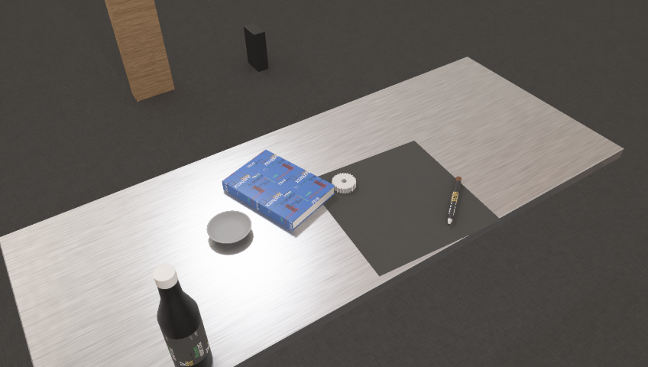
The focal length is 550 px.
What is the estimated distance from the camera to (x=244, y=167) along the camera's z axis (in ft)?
4.011

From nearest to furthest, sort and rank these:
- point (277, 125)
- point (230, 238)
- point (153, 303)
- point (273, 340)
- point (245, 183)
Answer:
point (273, 340)
point (153, 303)
point (230, 238)
point (245, 183)
point (277, 125)

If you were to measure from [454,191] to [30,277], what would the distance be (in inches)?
33.49

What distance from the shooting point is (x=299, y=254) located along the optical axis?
3.491 feet

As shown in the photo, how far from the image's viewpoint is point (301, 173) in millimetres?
1204

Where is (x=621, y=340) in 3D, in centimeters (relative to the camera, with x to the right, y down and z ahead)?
(104.8, 55.3, 194.7)

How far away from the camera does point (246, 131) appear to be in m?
2.899

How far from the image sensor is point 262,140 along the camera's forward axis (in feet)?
4.375

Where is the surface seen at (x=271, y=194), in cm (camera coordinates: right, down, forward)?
(-11.0, 2.3, 115.7)

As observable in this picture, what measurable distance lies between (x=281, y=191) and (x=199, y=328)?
41.0 cm

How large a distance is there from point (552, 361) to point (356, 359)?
669 millimetres

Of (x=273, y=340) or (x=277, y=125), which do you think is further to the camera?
(x=277, y=125)

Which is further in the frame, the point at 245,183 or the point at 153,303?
the point at 245,183

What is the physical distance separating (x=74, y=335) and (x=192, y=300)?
28.4cm

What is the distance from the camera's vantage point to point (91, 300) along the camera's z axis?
994 millimetres

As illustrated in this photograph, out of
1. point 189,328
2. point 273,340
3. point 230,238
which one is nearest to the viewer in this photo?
point 189,328

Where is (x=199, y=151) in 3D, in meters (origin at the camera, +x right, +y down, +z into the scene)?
(-0.624, -0.159, 2.778)

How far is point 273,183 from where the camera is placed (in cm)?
118.3

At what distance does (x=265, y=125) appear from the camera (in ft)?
9.616

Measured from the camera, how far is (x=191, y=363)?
0.848 meters

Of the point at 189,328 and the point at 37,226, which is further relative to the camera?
the point at 37,226

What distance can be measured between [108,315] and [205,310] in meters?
0.171

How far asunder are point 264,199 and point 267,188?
35 millimetres
